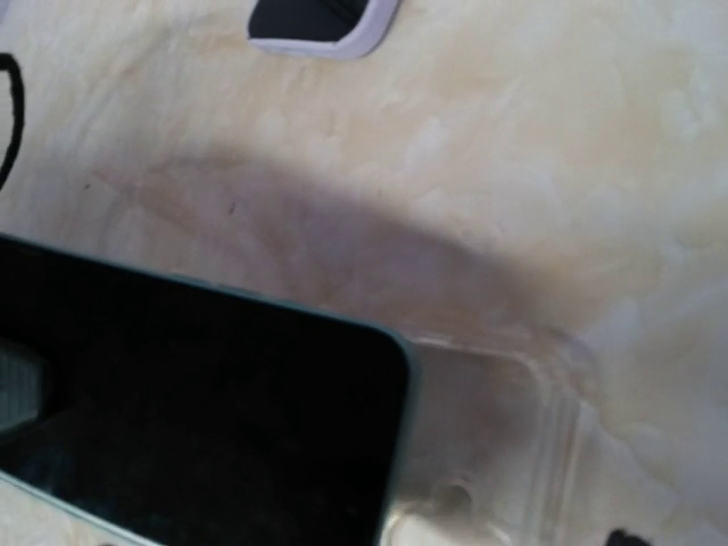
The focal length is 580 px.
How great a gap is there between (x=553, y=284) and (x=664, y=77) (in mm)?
63

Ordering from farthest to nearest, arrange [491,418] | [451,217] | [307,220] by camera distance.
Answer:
[307,220], [451,217], [491,418]

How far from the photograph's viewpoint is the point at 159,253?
0.259 metres

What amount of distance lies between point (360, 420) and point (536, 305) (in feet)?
0.189

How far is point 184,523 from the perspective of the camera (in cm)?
13.1

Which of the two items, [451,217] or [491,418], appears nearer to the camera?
[491,418]

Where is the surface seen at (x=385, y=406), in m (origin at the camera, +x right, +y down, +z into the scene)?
(0.006, 0.029, 0.123)

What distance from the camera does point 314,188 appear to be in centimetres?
20.7

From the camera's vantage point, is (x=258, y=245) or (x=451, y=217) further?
(x=258, y=245)

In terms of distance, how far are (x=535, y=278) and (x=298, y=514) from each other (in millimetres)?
84

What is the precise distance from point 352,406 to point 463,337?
0.048 m

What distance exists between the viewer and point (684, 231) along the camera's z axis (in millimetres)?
129

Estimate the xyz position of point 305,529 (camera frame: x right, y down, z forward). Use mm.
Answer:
(-12, 57, 124)

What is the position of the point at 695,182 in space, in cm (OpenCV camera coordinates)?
(8.3, -2.2, 13.0)

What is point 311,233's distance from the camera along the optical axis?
20.3cm

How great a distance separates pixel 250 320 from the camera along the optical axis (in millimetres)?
135

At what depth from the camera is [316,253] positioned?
199 mm

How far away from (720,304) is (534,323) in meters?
0.047

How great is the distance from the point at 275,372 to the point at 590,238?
0.282ft

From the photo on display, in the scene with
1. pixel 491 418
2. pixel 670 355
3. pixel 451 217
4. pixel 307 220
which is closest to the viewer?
pixel 670 355

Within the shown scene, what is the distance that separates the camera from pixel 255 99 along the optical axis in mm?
241

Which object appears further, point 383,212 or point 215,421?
point 383,212

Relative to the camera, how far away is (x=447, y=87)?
0.181m
